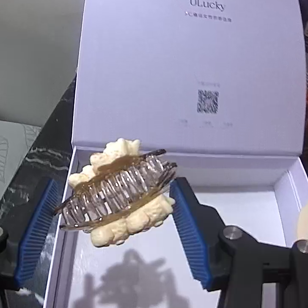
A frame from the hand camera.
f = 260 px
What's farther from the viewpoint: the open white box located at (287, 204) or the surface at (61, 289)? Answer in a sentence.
For the open white box located at (287, 204) versus the surface at (61, 289), the deeper object is the open white box located at (287, 204).
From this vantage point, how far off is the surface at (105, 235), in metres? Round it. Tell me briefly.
The depth of the surface at (105, 235) is 0.10m.
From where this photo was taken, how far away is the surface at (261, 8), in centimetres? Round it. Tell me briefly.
Measured from the camera, the surface at (261, 8) is 21cm away.
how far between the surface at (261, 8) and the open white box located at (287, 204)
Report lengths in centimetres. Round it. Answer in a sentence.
The distance of the surface at (261, 8) from the open white box located at (287, 204) is about 20cm.
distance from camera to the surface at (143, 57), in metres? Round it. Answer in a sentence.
The z-distance from the camera to the surface at (143, 57) is 0.21m.
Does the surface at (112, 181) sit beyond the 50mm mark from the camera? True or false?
True.
